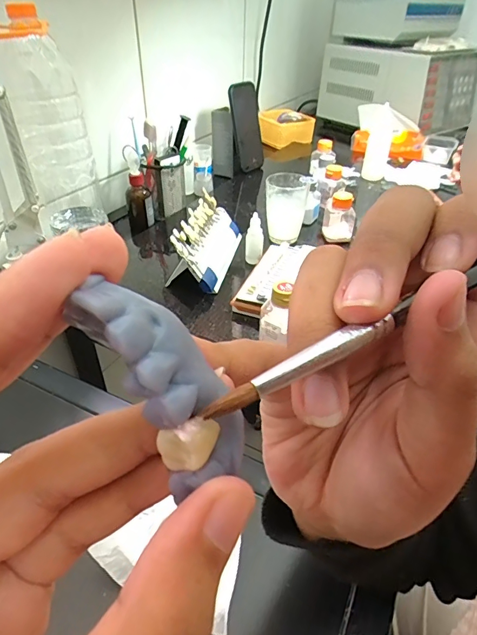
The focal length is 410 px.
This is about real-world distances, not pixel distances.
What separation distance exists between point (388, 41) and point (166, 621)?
4.116 feet

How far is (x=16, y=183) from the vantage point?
0.489 meters

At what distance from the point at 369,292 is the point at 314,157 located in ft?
2.797

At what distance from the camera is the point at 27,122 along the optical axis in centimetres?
51.4

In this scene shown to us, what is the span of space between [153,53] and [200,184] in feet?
1.647

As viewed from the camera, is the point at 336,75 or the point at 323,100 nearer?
the point at 336,75

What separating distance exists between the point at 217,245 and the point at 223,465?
1.684ft

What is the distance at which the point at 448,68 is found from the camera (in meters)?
1.035

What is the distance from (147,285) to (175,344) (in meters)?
0.486

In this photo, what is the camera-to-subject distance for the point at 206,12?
3.036 feet

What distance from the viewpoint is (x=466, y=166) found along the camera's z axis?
65.0 cm

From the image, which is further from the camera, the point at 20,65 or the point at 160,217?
the point at 160,217

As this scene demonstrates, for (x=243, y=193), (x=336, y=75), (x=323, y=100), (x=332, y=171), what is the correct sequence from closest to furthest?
(x=332, y=171) → (x=243, y=193) → (x=336, y=75) → (x=323, y=100)

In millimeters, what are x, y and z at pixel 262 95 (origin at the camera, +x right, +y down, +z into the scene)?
(119, -1098, 2017)

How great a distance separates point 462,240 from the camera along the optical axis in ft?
0.341

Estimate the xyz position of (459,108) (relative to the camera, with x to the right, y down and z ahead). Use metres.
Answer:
(0.611, -0.578, 1.130)

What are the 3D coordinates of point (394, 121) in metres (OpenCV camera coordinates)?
(0.372, -0.467, 0.974)

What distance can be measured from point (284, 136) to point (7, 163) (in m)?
0.810

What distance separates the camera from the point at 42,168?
545 millimetres

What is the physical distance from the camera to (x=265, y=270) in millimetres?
536

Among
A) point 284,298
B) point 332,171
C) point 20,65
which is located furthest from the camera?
point 332,171

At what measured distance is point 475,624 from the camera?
0.579 ft

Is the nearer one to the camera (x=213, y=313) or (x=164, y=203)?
(x=213, y=313)
